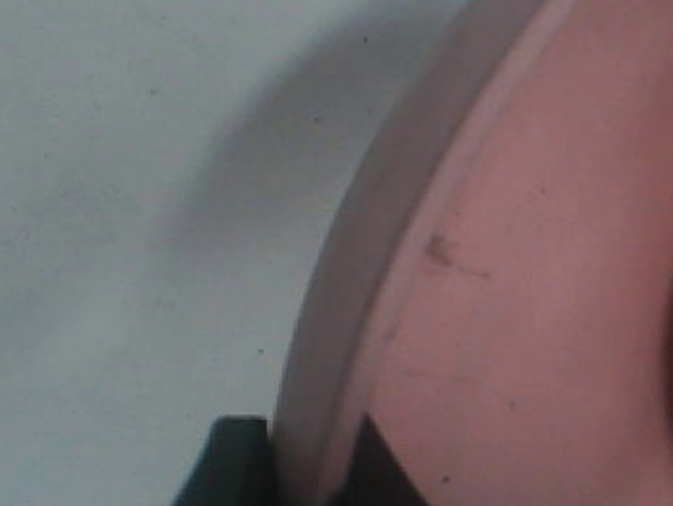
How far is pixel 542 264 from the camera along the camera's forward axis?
0.483 feet

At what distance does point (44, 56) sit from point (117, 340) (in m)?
0.068

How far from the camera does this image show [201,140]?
230mm

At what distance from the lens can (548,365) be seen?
15.2 centimetres

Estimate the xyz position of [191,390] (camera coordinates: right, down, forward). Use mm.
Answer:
(-36, 34, 238)

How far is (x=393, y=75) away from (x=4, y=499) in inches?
5.74

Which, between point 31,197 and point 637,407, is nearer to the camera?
point 637,407

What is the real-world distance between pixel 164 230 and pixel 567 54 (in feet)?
0.393

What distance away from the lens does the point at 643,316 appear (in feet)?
0.538

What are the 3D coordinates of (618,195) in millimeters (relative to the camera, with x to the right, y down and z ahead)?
(45, -9, 154)

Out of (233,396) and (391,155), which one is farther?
(233,396)

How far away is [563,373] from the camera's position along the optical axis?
155 mm

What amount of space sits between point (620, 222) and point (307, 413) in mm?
74

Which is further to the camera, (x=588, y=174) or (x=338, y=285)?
(x=588, y=174)

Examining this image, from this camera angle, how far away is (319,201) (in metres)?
0.253

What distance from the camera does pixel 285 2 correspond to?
23.8 cm

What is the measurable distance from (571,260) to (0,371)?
0.128 metres

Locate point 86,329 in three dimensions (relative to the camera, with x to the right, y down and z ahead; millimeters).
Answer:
(-58, 18, 220)

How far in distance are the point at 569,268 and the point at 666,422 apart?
0.129ft

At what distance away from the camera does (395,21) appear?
25.9cm

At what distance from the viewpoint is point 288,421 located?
10.9 centimetres

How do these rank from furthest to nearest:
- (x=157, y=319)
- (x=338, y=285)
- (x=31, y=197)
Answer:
(x=157, y=319) → (x=31, y=197) → (x=338, y=285)

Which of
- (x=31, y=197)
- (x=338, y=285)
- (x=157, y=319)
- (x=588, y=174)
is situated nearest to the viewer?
(x=338, y=285)
